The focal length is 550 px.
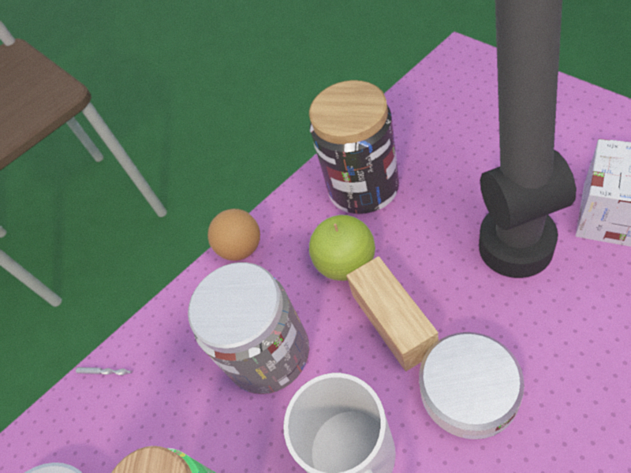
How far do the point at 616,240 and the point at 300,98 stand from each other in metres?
1.386

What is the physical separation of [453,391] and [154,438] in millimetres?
281

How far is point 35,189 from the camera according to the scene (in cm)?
180.0

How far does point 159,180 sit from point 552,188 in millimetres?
1437

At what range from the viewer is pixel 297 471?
0.474m

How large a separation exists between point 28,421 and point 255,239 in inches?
11.56

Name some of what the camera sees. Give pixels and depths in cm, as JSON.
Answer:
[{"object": "ball", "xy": [234, 235], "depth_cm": 57.1}, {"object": "block", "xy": [393, 313], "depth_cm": 49.3}, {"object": "jar", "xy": [249, 327], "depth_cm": 43.7}]

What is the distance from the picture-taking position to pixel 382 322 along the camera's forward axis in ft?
1.607

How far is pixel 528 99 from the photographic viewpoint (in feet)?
1.281

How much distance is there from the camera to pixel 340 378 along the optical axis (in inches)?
16.56

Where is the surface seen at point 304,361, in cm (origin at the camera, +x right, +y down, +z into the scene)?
(-1.0, 11.8, 51.8)

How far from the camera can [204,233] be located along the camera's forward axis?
1.551 metres

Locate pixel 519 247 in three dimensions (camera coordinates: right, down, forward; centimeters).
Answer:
(19.1, 1.1, 51.3)

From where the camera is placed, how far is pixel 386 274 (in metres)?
0.517

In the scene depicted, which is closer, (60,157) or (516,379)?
(516,379)

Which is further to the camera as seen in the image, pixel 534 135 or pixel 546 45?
pixel 534 135

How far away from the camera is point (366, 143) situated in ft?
1.719

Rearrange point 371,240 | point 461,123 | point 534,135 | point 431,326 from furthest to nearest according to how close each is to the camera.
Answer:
1. point 461,123
2. point 371,240
3. point 431,326
4. point 534,135
